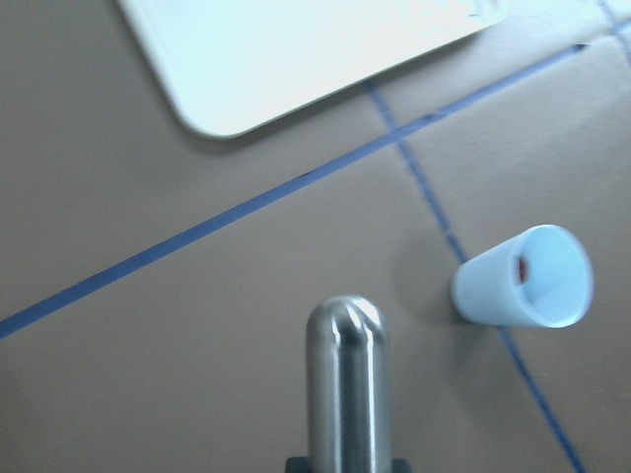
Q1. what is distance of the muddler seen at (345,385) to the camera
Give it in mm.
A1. 113 millimetres.

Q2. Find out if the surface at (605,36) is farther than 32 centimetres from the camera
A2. Yes.

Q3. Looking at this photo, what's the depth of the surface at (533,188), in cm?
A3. 47.6 centimetres.

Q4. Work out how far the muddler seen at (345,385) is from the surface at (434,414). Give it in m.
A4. 0.293 metres.

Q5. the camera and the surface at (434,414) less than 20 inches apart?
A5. Yes.

